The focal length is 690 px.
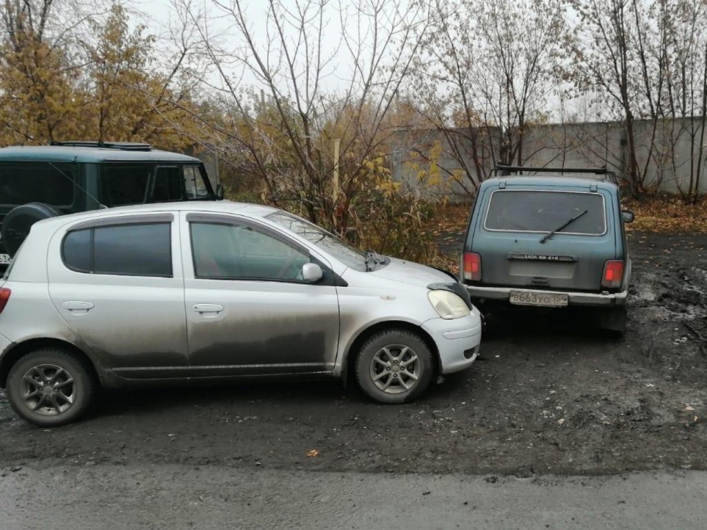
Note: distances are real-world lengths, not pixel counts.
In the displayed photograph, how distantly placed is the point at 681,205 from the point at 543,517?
17.0 metres

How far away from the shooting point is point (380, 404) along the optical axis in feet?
17.4

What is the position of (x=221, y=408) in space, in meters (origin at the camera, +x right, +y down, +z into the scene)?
(-1.02, 1.11, 5.36)

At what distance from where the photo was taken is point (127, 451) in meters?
4.62

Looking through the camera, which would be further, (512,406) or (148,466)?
(512,406)

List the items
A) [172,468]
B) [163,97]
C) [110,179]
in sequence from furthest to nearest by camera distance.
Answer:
[163,97] → [110,179] → [172,468]

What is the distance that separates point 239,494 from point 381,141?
5.37 m

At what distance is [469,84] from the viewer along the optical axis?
18297 mm

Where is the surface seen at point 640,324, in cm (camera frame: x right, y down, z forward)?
(314, 65, 757)

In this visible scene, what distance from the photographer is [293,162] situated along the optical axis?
28.6ft

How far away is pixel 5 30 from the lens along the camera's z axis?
1558 centimetres

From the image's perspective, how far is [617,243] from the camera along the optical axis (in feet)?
21.9

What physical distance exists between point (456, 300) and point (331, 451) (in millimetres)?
1672

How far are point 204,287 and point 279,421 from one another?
3.73 ft

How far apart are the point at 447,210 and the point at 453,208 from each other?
0.58m

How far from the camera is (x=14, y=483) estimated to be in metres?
4.21

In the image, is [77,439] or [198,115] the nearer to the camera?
[77,439]

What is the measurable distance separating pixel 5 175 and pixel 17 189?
216 millimetres

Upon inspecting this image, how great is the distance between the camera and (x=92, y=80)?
48.9 ft

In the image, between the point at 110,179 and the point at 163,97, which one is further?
the point at 163,97

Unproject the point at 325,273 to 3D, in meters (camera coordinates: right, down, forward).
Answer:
(-0.21, 0.07, 5.22)

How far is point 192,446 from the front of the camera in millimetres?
4684

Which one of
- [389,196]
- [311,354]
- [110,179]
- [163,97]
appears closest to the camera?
[311,354]
